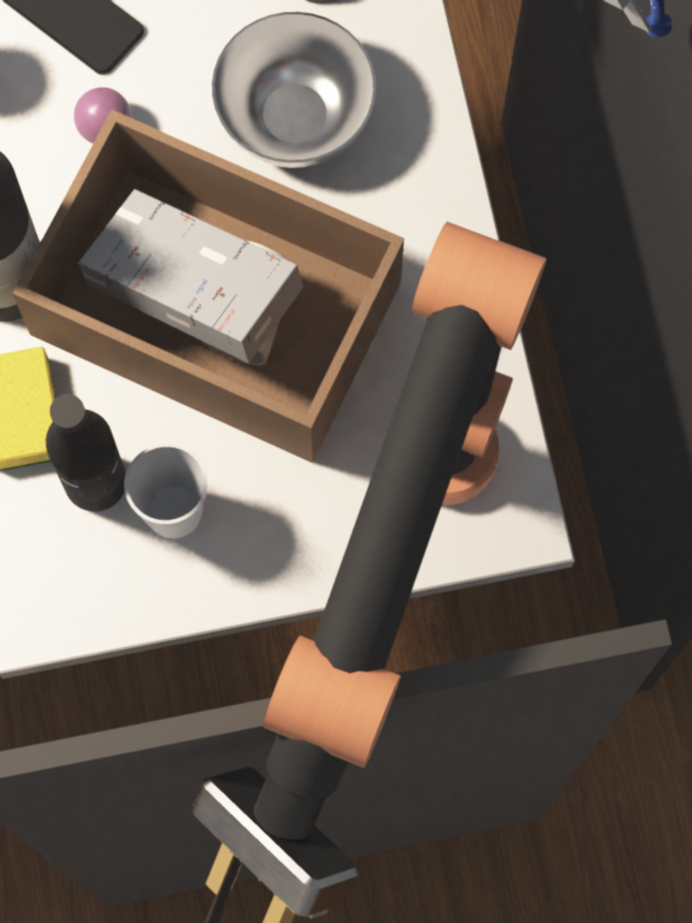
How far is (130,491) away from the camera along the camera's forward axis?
2.04 m

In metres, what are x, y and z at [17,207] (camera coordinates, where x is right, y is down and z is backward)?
(-0.287, -0.222, -1.977)

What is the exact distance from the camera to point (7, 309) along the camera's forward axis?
2.14m

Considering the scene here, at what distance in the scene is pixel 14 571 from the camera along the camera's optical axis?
6.924 feet

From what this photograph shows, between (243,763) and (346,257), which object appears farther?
(346,257)

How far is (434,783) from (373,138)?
66.0cm

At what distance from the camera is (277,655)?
298.7 centimetres

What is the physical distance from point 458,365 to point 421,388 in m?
0.03

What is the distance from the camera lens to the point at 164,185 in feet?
7.23

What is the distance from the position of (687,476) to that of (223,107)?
625mm

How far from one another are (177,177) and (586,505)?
1.06 metres

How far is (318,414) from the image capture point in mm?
2031

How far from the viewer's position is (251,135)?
87.15 inches

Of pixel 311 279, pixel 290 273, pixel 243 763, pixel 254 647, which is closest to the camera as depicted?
pixel 243 763

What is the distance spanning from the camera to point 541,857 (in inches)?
114.90

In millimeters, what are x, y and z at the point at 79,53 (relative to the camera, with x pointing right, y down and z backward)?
(-264, -404, -2241)

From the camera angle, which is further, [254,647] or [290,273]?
[254,647]
